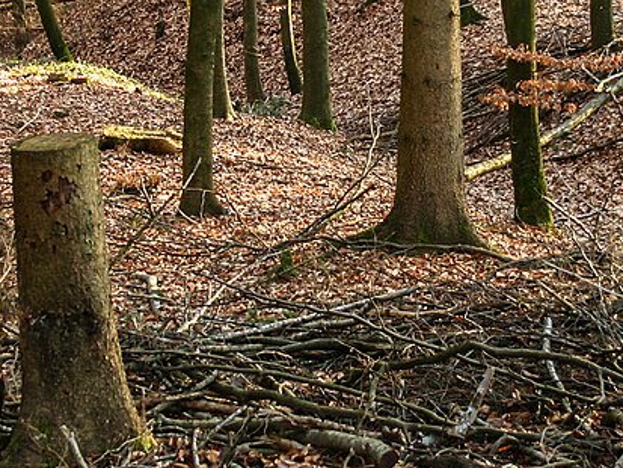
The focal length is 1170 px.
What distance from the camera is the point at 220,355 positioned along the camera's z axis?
593 cm

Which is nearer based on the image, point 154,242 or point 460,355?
point 460,355

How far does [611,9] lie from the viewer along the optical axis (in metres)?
16.7

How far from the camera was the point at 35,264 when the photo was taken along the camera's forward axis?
459cm

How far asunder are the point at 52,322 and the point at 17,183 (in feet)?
1.82

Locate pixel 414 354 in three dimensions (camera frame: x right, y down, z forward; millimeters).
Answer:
(529, 611, 6045)

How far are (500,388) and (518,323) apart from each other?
798 mm

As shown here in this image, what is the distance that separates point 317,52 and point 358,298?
31.8 ft

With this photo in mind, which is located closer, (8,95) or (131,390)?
(131,390)

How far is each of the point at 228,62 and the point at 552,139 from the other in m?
8.95

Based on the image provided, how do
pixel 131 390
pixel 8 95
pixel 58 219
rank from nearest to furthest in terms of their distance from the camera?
pixel 58 219
pixel 131 390
pixel 8 95

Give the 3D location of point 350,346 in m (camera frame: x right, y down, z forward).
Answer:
(0.20, 0.57, 6.03)

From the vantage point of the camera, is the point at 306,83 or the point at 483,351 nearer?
the point at 483,351

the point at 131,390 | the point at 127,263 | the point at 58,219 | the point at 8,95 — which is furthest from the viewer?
the point at 8,95

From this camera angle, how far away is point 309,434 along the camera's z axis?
5116mm

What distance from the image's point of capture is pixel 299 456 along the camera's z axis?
5058 mm

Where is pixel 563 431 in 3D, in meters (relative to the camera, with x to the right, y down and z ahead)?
(1.14, 0.89, 5.33)

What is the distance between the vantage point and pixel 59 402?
475 cm

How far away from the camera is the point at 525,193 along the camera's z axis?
1009 centimetres

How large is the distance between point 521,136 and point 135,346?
5089 mm

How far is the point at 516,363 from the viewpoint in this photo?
593 centimetres

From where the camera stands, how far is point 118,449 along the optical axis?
483 centimetres

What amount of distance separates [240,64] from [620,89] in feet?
28.4
